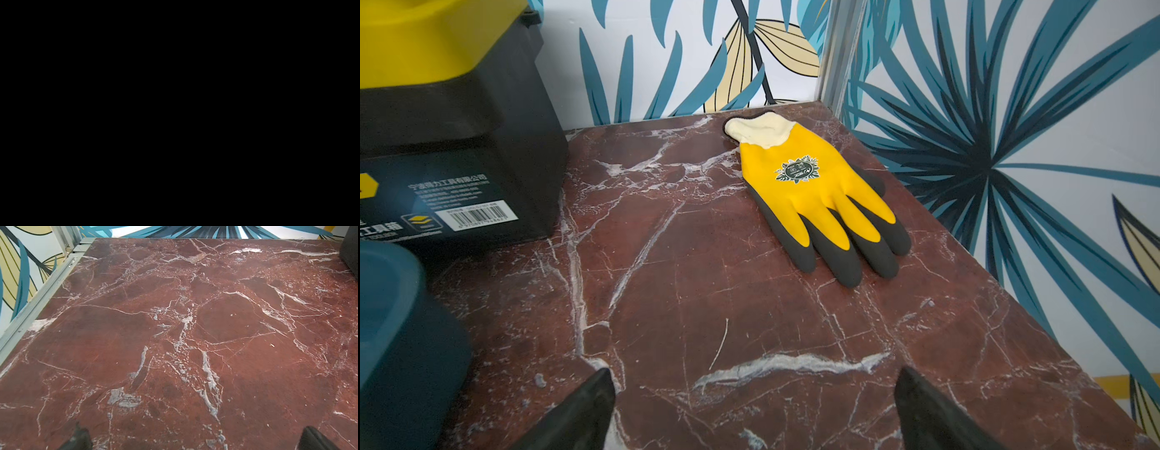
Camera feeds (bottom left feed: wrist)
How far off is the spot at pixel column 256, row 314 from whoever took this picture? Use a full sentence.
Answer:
The spot at pixel column 256, row 314 lies at roughly 255 mm from the camera.
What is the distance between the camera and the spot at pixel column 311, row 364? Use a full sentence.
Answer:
The estimated depth of the spot at pixel column 311, row 364 from the camera is 209 mm.
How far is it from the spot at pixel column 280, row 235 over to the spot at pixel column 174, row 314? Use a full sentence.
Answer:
The segment joining the spot at pixel column 280, row 235 and the spot at pixel column 174, row 314 has a length of 290 mm.
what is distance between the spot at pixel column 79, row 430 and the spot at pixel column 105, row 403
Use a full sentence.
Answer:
The vector from the spot at pixel column 79, row 430 to the spot at pixel column 105, row 403 has a length of 27 mm.
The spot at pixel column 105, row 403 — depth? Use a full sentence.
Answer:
The depth at the spot at pixel column 105, row 403 is 207 mm.
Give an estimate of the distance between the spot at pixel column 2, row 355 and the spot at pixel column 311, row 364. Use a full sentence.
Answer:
The estimated distance from the spot at pixel column 311, row 364 to the spot at pixel column 2, row 355 is 338 mm.
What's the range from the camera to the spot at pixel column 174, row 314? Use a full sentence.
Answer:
The distance between the camera and the spot at pixel column 174, row 314 comes out to 266 mm.
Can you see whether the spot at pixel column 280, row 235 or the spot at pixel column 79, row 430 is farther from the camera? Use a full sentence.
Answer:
Of the two, the spot at pixel column 280, row 235 and the spot at pixel column 79, row 430, the farther is the spot at pixel column 280, row 235.
